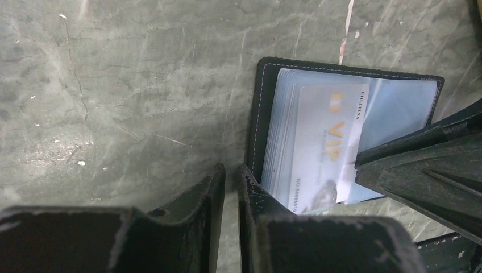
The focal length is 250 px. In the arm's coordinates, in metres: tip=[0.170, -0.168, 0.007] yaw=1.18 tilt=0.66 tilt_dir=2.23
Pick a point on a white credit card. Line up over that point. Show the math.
White credit card: pixel (332, 104)
Going straight down, the gripper lands at: (227, 163)
Error right in the image: about 0.061 m
Error up in the image: about 0.037 m
Image right, in the arm's axes = (cos(yaw), sin(yaw)) = (cos(1.18), sin(1.18)) = (0.381, 0.925)
Image up, in the arm's axes = (-sin(yaw), cos(yaw)) = (-0.925, 0.381)
Move = error right * image right + error up * image up = 0.061 * (0.381, 0.925) + 0.037 * (-0.925, 0.381) = (-0.011, 0.071) m
Target = tip + move = (0.170, -0.168) + (-0.011, 0.071) = (0.159, -0.097) m
Length of the move = sqrt((-0.011)^2 + 0.071^2) = 0.072 m
Lined up already (within 0.02 m)? 0.072 >= 0.02, so no
